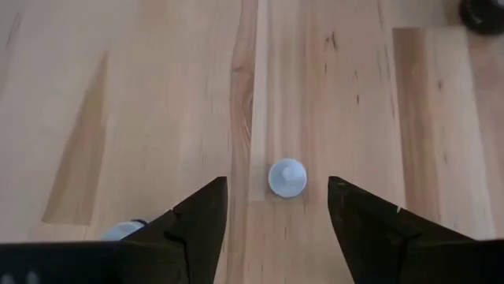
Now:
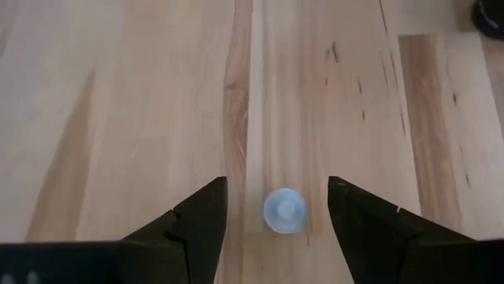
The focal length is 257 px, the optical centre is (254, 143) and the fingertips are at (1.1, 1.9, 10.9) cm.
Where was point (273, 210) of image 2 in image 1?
[278, 175]
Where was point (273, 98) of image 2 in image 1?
[276, 81]
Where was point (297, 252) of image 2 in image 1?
[295, 220]
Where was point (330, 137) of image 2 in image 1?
[327, 118]
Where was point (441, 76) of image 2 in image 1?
[428, 66]
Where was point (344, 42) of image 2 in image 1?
[343, 32]
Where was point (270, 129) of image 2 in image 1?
[273, 109]
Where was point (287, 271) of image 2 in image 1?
[286, 236]
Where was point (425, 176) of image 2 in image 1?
[410, 154]
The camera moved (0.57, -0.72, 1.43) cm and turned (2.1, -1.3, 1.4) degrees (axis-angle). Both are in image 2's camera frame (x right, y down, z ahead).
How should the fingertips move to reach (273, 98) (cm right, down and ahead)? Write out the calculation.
In image 1: (276, 81)
Lens distortion: small
With the camera's turn undone = (276, 81) rotated by (-2.1, 1.3, -1.4) degrees = (280, 90)
Disparity in y = 90 − 98 = -8 px, too small to triangulate
Estimated depth ≈ 14.8 cm
Right of the camera = (x − centre x) × depth / focal length = (273 − 254) × 14.8 / 257 = 1.1 cm
Down from the camera = (y − centre y) × depth / focal length = (98 − 143) × 14.8 / 257 = -2.6 cm
From the fingertips = (right, down, depth) − fingertips = (1.1, -2.6, 14.8) − (1.1, 1.9, 10.9) = (0.0, -4.5, 3.9) cm
Would the fingertips close on that exact spot? no
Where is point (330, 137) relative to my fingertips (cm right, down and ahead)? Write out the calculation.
In image 1: (327, 118)
Lens distortion: small
With the camera's turn undone = (327, 118) rotated by (-2.1, 1.3, -1.4) degrees = (333, 125)
Disparity in y = 125 − 137 = -12 px
Pixels from centre = 125 − 143 = -18 px
Depth = (focal length × move down − pixels from centre × move ahead) / disparity = (257 × (-0.72) − (-18) × 1.43) / (-12) = (-185.04 − (-25.74)) / (-12) = -159.3 / (-12) = 13.3 cm
Right of the camera = (x − centre x) × depth / focal length = (330 − 254) × 13.3 / 257 = 3.9 cm
Down from the camera = (y − centre y) × depth / focal length = (137 − 143) × 13.3 / 257 = -0.3 cm
From the fingertips = (right, down, depth) − fingertips = (3.9, -0.3, 13.3) − (1.1, 1.9, 10.9) = (2.8, -2.2, 2.4) cm
Would the fingertips close on that exact spot? no
